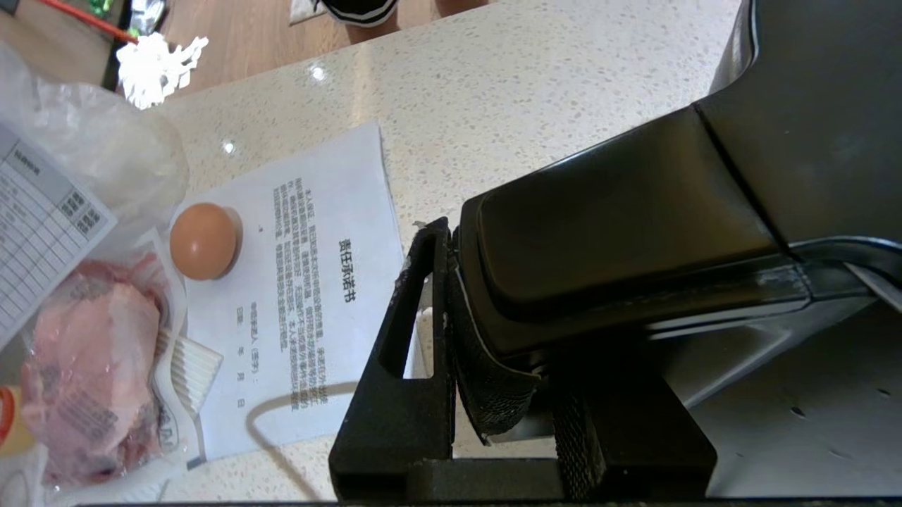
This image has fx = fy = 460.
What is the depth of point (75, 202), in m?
0.336
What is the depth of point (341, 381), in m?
0.293
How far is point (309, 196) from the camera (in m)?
0.345
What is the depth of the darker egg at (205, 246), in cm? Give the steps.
Actual span ~ 5.8 cm
Opposite edges: (205, 202), (205, 280)
Span in the image = 280 - 202 = 78 px
Distance from the camera = focal length * actual span / span in the image = 460 * 5.8 / 78 = 34.2 cm
